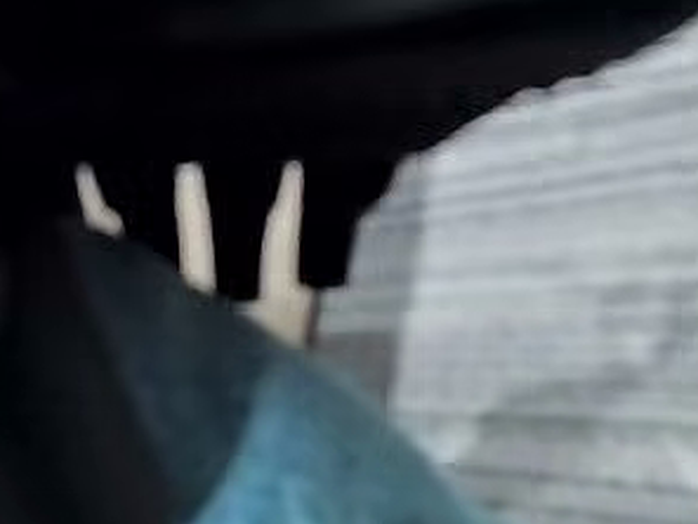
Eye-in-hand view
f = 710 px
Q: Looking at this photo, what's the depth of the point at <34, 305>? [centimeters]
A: Approximately 6.7 cm.
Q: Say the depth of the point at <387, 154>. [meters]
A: Approximately 0.080 m.
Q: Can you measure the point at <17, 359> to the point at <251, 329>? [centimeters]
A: Approximately 6.6 cm.
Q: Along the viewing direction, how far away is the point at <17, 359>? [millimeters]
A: Approximately 64 mm.
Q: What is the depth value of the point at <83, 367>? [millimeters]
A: Approximately 74 mm.
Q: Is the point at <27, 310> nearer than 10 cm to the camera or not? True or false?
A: True.
